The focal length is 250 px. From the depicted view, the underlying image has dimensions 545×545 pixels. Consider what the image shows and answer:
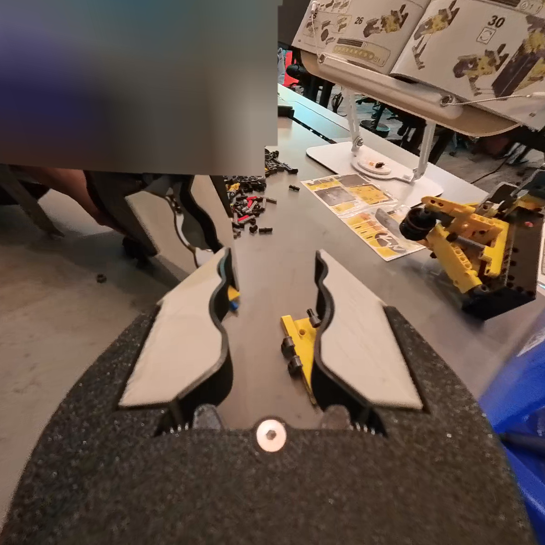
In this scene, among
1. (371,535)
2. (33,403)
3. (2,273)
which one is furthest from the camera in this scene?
(2,273)

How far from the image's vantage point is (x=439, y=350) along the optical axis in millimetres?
219

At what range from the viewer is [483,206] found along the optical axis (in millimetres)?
252

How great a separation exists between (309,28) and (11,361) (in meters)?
0.532

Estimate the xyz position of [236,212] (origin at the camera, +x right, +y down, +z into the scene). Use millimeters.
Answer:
(-44, -74, 312)

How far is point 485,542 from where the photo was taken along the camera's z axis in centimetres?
3.8

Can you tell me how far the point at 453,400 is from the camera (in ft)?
0.200

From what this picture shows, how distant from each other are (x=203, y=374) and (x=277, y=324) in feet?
0.492

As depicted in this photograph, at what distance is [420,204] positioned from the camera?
407mm

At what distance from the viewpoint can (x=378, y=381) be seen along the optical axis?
0.066m

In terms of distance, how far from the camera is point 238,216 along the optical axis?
31.1cm

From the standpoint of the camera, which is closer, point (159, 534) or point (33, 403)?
point (159, 534)

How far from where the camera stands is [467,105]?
27.4cm

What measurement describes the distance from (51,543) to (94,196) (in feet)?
0.536

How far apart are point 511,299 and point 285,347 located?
0.203 meters

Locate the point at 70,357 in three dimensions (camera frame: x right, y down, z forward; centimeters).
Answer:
(-13.8, 5.9, 17.5)

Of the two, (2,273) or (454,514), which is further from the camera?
(2,273)

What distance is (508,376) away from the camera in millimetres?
174

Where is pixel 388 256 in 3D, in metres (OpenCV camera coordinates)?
(0.141, -0.020, 0.301)

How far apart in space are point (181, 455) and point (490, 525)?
5.6cm

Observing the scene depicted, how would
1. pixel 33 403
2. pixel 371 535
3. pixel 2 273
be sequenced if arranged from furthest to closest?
pixel 2 273 > pixel 33 403 > pixel 371 535

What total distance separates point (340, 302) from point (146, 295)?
7.16 inches
